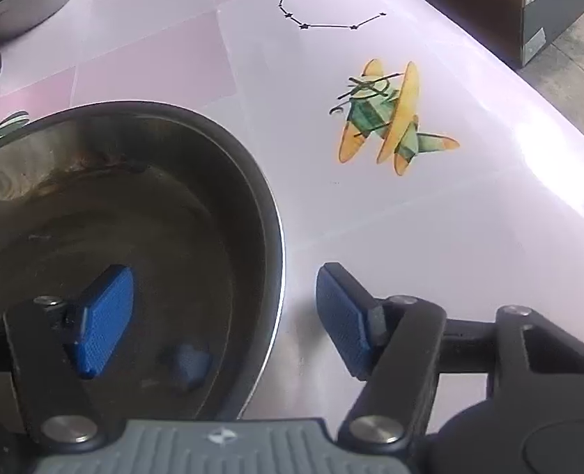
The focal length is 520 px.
Prompt: Say which is nearer to the lens: point [375, 404] or point [24, 203].
Response: point [375, 404]

Prompt: Who's farther from the camera here, point [562, 298] or point [439, 67]?
Response: point [439, 67]

Prompt: Tell me the distance between the camera and point [191, 52].
Response: 28.8 centimetres

Prompt: Determine whether point [100, 241] is positioned at a distance of less than 10 centimetres from the camera. Answer yes or no.
Response: no

